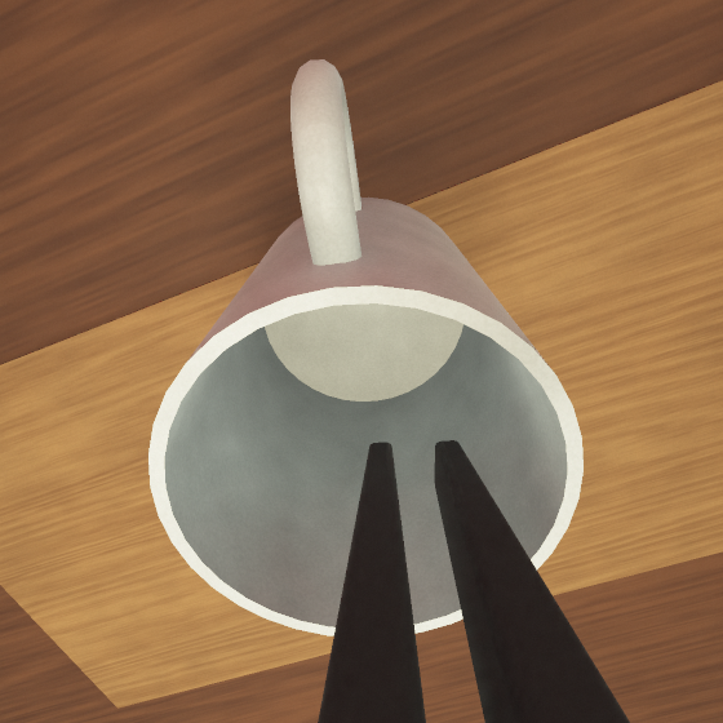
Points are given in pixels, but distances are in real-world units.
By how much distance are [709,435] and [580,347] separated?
0.076 metres

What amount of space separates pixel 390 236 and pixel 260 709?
31.1 cm

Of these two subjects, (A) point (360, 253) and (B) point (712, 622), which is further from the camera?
(B) point (712, 622)

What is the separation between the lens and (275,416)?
0.172 metres

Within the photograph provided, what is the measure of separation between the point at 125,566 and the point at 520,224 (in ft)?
0.796

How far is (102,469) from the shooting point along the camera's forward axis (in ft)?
0.753

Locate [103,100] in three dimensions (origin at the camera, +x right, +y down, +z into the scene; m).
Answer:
(-0.085, -0.087, 0.169)

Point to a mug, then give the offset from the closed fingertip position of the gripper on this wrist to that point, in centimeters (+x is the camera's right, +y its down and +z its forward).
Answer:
(347, 389), offset (-1.6, -1.0, 10.1)

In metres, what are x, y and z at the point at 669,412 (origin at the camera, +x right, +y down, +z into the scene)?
(0.131, 0.022, 0.217)

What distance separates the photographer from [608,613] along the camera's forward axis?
27.2 centimetres

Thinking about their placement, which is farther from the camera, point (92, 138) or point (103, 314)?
point (103, 314)

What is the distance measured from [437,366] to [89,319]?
0.455ft

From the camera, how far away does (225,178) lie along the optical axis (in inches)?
7.04

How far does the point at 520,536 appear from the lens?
11.3 centimetres

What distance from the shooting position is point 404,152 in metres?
0.175

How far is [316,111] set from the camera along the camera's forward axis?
0.089 meters

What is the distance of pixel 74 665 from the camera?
11.40 inches

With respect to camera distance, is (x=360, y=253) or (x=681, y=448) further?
(x=681, y=448)
